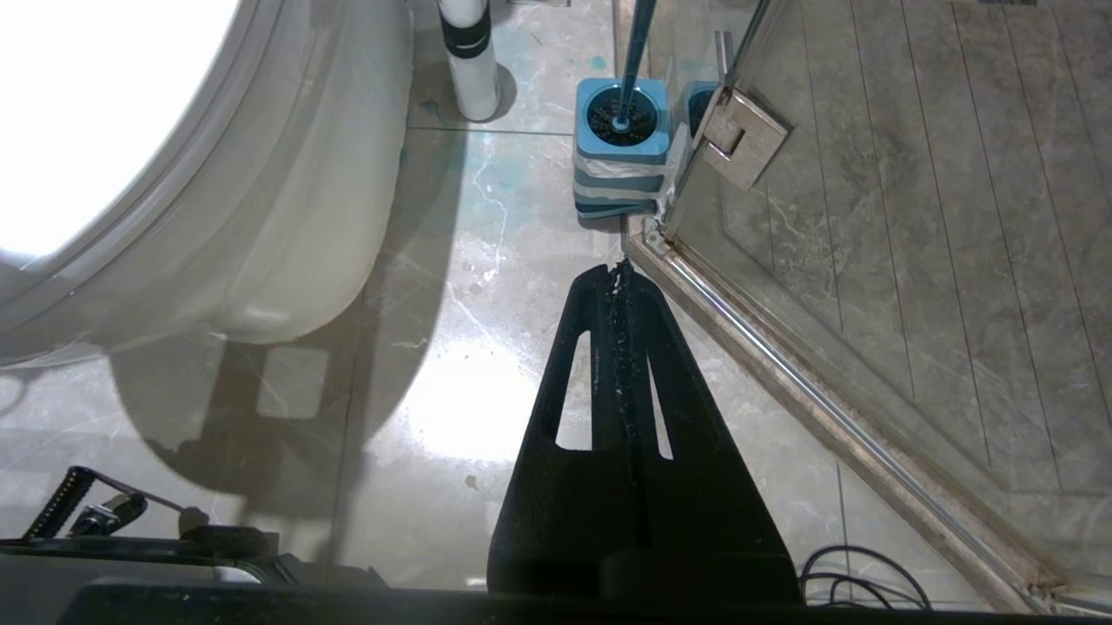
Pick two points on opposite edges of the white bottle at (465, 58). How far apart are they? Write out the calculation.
Physical size ≈ 5.4 cm
Edge pixels: (449, 61), (494, 55)
Apparent size = √((494 − 449)² + (61 − 55)²) = 45 px
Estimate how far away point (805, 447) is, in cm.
63.9
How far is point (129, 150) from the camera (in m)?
0.23
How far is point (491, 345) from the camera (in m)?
0.68
